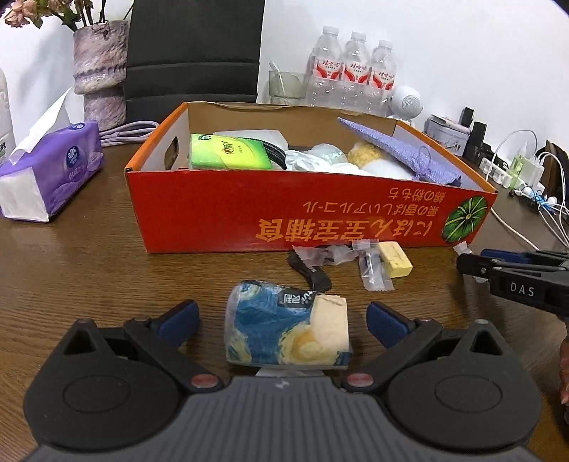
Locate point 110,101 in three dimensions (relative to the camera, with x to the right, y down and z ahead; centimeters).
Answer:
(-35.9, -28.3, 40.9)

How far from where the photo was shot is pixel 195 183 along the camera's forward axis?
0.155 metres

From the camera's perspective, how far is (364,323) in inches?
6.48

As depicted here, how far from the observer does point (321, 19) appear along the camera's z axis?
1.398 ft

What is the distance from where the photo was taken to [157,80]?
385 millimetres

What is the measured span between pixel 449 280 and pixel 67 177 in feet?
1.327

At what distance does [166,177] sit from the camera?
14.9cm

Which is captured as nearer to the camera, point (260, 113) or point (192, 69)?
point (260, 113)

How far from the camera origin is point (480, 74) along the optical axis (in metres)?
0.485

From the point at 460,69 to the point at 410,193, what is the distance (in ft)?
2.093

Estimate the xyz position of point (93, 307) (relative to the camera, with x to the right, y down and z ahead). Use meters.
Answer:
(-0.131, 0.048, 0.144)

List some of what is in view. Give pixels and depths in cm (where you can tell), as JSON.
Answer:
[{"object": "vase", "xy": [100, 71], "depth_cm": 34.6}, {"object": "red cardboard box", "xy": [228, 210], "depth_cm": 17.3}, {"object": "yellow block", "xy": [395, 258], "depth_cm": 20.1}, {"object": "purple tissue pack", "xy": [50, 171]}, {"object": "blue-and-yellow packet", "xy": [288, 332], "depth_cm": 13.5}]

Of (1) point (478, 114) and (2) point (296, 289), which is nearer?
(2) point (296, 289)

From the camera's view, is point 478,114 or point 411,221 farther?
point 478,114

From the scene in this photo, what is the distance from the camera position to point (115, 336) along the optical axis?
0.078 metres

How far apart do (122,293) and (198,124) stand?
0.265 metres

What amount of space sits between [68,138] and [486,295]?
0.464 meters

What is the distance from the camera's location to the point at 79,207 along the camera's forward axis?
0.227 m
